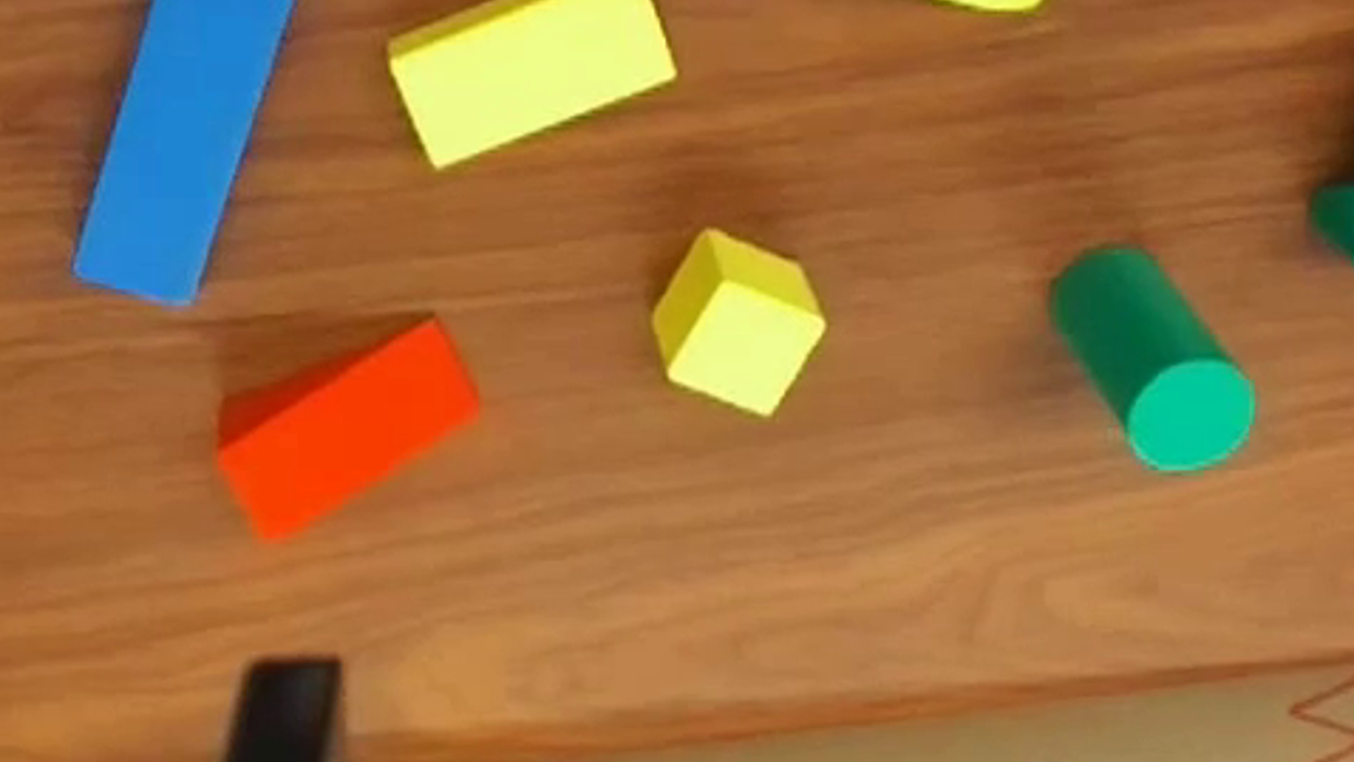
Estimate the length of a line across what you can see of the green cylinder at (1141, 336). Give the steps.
Real size ≈ 6.4 cm
Edge pixels: (1089, 252), (1217, 459)
Size in the image = √((1217 − 1089)² + (459 − 252)²) = 243 px
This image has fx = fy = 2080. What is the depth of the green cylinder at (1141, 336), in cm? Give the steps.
Distance = focal length × real size ÷ size in the image = 2080 × 6.4 ÷ 243 = 54.8 cm
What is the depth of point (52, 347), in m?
0.535
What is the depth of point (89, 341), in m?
0.535
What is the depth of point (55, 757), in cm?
60.4
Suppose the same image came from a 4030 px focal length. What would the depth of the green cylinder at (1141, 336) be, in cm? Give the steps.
Distance = focal length × real size ÷ size in the image = 4030 × 6.4 ÷ 243 = 106.1 cm
